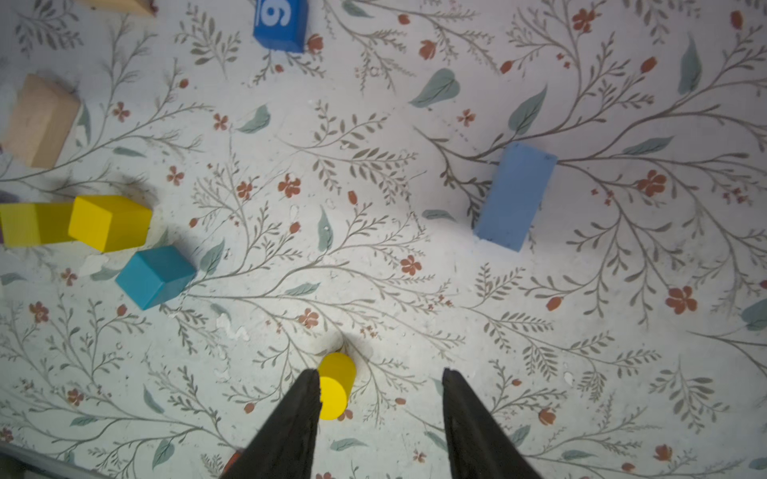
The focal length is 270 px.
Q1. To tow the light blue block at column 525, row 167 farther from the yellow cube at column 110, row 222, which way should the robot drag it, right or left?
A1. right

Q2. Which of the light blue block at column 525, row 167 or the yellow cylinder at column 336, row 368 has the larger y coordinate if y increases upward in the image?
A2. the light blue block

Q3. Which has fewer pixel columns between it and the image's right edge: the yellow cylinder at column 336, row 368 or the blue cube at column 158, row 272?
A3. the yellow cylinder

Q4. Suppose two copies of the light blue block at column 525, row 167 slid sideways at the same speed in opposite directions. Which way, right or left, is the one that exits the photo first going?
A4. right

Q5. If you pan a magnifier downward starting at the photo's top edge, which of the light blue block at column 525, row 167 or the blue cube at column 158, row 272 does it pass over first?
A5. the light blue block

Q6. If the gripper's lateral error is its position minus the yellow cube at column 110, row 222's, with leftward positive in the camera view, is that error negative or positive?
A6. negative

